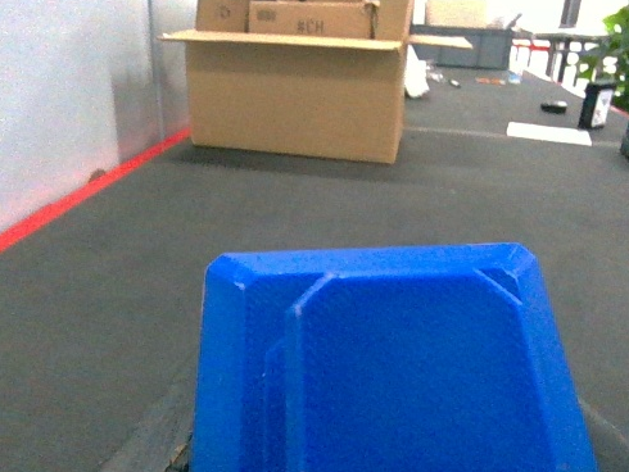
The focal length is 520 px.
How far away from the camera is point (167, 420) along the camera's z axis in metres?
0.07

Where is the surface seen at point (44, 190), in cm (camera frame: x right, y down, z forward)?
(-44.1, -7.5, 84.6)

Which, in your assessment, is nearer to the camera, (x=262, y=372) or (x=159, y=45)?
(x=262, y=372)

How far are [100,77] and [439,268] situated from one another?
102.9cm

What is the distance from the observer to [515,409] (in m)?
0.06

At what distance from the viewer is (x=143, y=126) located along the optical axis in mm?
1134

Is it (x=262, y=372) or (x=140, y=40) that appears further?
(x=140, y=40)

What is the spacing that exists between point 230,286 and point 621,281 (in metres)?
0.74

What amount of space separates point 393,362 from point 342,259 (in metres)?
0.01

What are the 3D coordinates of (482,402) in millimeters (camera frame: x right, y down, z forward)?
(20, 20, 63)

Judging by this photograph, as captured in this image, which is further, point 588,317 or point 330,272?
point 588,317

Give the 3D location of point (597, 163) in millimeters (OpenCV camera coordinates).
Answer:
(645, -166, 1170)

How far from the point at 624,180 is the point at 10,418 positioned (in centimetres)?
112.7

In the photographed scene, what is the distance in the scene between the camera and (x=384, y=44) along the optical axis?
2.982 ft

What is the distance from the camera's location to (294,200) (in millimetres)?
890

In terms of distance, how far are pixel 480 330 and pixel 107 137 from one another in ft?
3.43

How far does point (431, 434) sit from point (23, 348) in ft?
1.80

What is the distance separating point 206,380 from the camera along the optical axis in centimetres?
6.6

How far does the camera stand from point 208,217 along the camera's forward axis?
817 mm

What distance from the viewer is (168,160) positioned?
107.9 cm

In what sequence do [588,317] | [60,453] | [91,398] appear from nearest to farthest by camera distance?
[60,453] → [91,398] → [588,317]

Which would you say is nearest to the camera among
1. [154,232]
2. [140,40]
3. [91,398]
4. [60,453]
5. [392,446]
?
[392,446]

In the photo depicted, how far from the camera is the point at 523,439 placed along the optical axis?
0.202 ft
